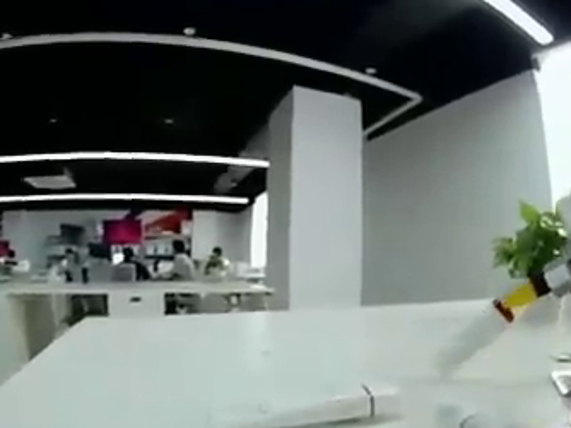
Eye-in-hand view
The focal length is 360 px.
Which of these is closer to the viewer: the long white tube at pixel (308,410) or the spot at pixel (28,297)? the long white tube at pixel (308,410)
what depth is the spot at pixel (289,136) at 3.324 meters
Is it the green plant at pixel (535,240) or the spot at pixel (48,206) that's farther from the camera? the spot at pixel (48,206)
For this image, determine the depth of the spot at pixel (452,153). 2.927 meters
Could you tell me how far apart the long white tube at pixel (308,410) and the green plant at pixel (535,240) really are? 0.988 meters
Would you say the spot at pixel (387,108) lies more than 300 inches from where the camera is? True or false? false
